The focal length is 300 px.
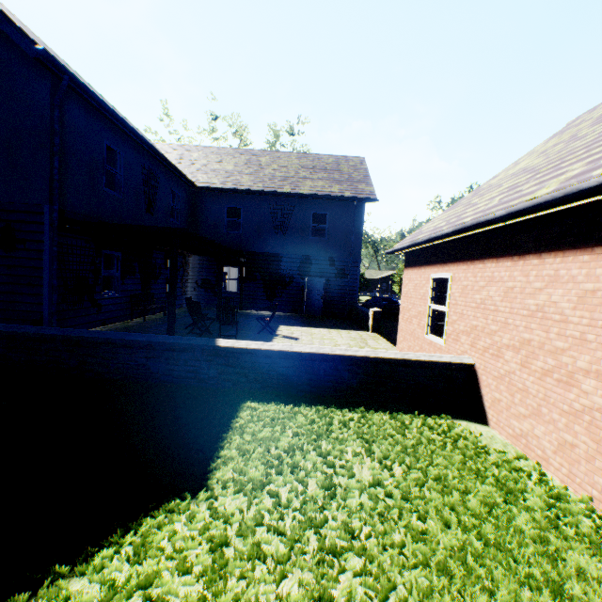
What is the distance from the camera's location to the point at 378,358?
5387 mm

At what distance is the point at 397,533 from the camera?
2570mm

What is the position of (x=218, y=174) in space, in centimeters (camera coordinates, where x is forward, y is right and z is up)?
(1856, -508, 780)

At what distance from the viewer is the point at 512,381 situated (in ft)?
14.5

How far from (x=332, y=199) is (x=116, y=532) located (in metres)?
17.2

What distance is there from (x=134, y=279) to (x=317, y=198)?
10.6 metres

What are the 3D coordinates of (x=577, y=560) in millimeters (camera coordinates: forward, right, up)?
(2363, 2168, -2035)

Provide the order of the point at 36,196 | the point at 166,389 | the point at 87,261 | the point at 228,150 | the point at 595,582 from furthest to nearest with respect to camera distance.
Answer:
the point at 228,150 > the point at 87,261 > the point at 36,196 > the point at 166,389 > the point at 595,582

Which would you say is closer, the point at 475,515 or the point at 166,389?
the point at 475,515

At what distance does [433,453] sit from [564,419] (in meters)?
1.55

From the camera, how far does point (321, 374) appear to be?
17.8 ft

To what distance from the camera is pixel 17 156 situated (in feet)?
25.1

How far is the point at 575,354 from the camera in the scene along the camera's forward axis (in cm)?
346

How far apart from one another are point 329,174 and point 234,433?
18702mm

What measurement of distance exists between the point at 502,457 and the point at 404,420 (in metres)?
1.25

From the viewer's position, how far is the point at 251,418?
430 centimetres

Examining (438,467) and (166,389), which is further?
(166,389)

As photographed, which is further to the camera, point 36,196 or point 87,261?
point 87,261

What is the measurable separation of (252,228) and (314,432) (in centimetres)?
1513

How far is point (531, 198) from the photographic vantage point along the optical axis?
13.0 feet

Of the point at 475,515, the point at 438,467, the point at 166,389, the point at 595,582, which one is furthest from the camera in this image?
the point at 166,389

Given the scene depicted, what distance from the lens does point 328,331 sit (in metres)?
12.4

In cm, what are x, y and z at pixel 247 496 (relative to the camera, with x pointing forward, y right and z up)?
(287, -51, -186)
